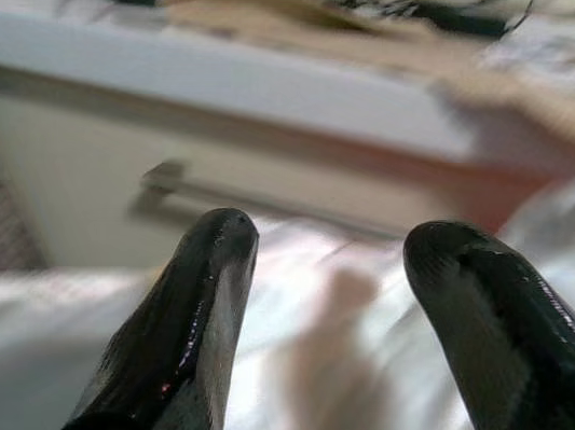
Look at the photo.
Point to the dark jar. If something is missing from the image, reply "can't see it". can't see it
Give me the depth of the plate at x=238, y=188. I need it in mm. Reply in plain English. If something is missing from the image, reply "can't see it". can't see it
Give a pixel on the pale counter, and its distance along the optical axis in mm. If something is missing from the image, reply "can't see it". x=226, y=75, 254 millimetres
What's the camera depth reading for the point at x=94, y=144? I need it in mm. Reply in plain English. Its depth is about 314 millimetres.
